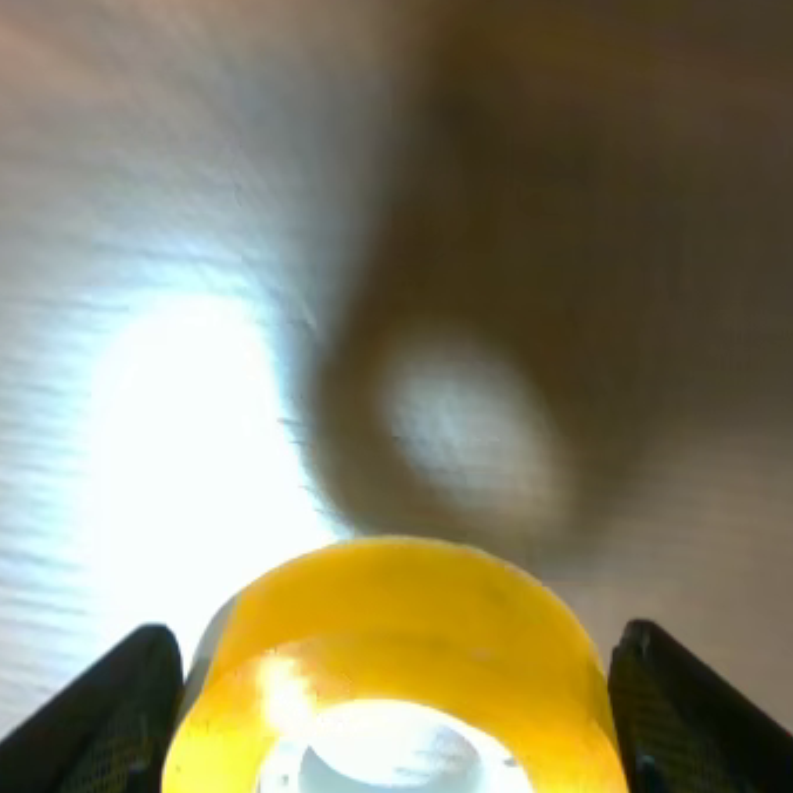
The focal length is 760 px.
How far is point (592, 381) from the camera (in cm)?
12.2
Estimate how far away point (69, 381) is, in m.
0.128
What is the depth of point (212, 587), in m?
0.142
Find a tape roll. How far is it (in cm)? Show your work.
Pixel: (400, 709)
Endpoints: (205, 683), (604, 683)
Apparent size = 604 - 205 = 399 px
Physical size ≈ 4.3 cm
Distance from the camera = focal length * physical size / apparent size = 760 * 4.3 / 399 = 8.2 cm
